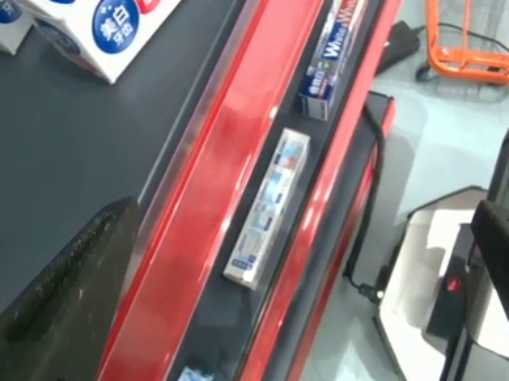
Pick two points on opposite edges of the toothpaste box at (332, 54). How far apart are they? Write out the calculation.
True size ~ 4.6 cm
Opposite edges: (316, 49), (346, 59)
Size in the image = sqrt((346 - 316)**2 + (59 - 49)**2) = 32 px
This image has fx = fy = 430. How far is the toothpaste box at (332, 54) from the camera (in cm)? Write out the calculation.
Distance from the camera = focal length * true size / size in the image = 430 * 4.6 / 32 = 61.8 cm
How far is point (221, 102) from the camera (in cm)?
20.7
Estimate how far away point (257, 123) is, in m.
0.23
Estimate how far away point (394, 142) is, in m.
1.13
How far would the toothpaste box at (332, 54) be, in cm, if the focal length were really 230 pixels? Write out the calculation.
Distance from the camera = focal length * true size / size in the image = 230 * 4.6 / 32 = 33.1 cm
